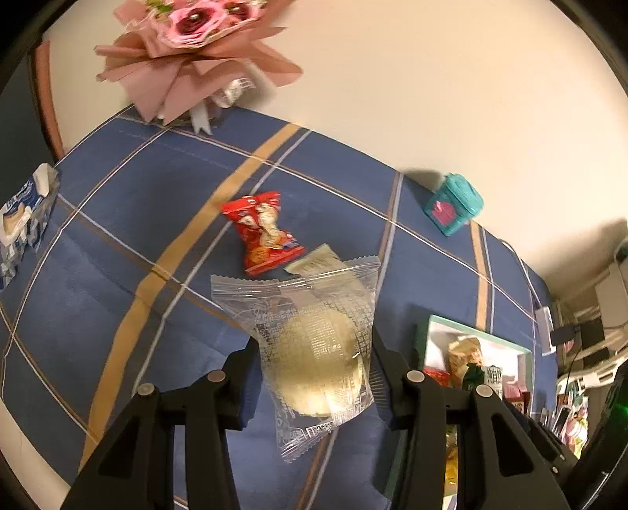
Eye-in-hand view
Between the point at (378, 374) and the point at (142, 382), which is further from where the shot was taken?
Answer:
The point at (142, 382)
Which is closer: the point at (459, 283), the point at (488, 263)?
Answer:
The point at (459, 283)
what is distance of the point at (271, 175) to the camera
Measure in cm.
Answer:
32.7 centimeters
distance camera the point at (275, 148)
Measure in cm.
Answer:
36.1 centimeters
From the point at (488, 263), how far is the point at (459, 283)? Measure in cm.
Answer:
13.4 centimeters
